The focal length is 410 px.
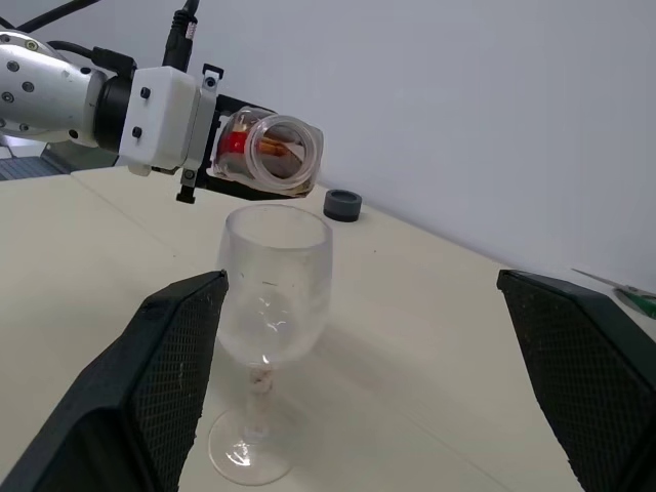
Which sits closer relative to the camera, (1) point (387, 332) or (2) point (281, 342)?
(2) point (281, 342)

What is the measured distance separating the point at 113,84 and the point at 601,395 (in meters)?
0.259

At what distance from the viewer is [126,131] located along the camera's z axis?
212mm

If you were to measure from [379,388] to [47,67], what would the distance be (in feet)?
1.081

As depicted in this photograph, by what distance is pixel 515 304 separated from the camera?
0.095 m

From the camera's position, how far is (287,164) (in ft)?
0.713

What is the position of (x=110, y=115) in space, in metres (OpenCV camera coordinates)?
(-0.120, -0.075, 0.227)

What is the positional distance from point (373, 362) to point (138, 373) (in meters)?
0.346

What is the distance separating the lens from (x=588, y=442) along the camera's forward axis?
0.225 feet

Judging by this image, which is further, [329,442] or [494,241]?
[494,241]

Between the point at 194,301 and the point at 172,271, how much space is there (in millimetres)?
408

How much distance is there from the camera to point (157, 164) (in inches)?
8.43

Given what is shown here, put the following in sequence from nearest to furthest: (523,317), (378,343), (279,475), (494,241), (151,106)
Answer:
1. (523,317)
2. (151,106)
3. (279,475)
4. (378,343)
5. (494,241)

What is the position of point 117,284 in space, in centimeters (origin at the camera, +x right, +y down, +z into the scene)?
(-21.3, 3.8, 42.0)

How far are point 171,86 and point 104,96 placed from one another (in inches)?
2.15

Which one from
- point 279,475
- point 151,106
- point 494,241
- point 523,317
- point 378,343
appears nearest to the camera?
point 523,317

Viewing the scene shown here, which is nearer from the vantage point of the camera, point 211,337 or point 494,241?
point 211,337

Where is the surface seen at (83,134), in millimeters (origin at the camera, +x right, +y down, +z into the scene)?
(-137, -65, 230)

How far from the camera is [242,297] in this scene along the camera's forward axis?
0.720 feet

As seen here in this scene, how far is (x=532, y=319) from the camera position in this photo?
0.087m

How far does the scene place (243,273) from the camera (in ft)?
0.707

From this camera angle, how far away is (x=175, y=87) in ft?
0.662

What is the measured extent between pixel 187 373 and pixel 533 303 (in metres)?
0.073
